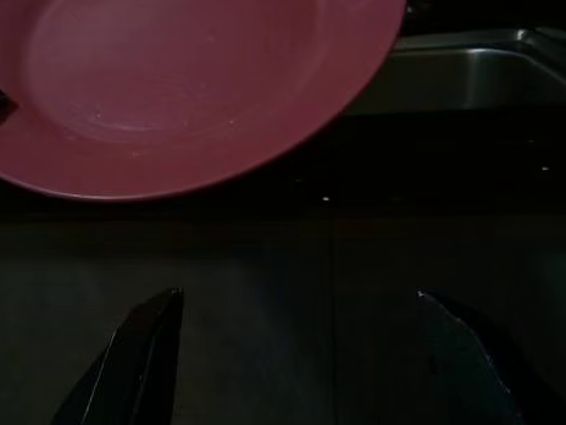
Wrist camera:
Q: distance between the surface at column 78, row 61 and the surface at column 336, row 94?

0.134 meters.

how far away is the surface at column 336, row 94 from the camera in this shot

0.196 meters.

Which object has the greater depth, the surface at column 293, row 59 or the surface at column 361, row 319?

The surface at column 361, row 319.

how far apart the surface at column 361, row 319 and the surface at column 109, row 279

0.227 meters.

Depth estimate for the surface at column 266, row 258, please.

0.408 meters.

